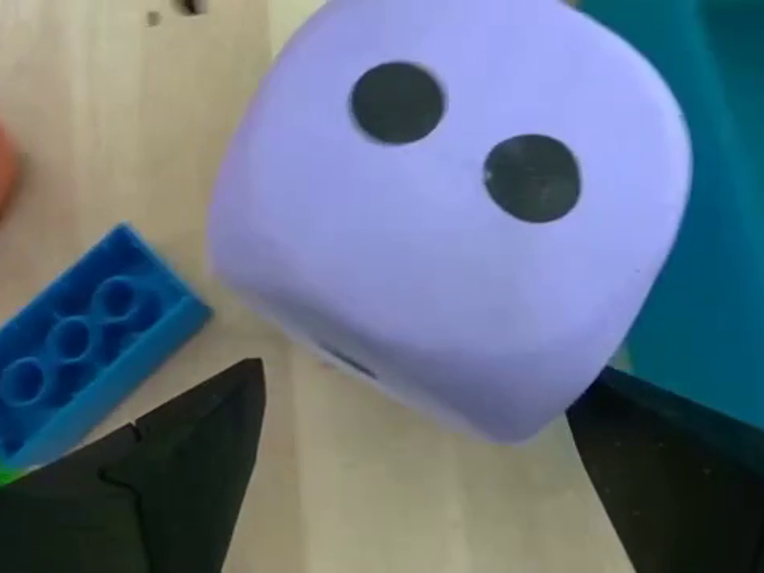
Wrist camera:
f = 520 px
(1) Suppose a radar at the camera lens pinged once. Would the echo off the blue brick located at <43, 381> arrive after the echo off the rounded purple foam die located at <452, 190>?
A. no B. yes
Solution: B
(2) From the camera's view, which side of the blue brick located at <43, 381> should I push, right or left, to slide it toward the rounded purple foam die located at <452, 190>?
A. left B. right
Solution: A
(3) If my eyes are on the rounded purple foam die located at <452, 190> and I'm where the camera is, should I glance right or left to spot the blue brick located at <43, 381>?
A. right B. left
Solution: B
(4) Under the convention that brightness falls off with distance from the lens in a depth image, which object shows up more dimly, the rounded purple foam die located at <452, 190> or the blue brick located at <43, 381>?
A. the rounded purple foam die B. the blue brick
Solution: B
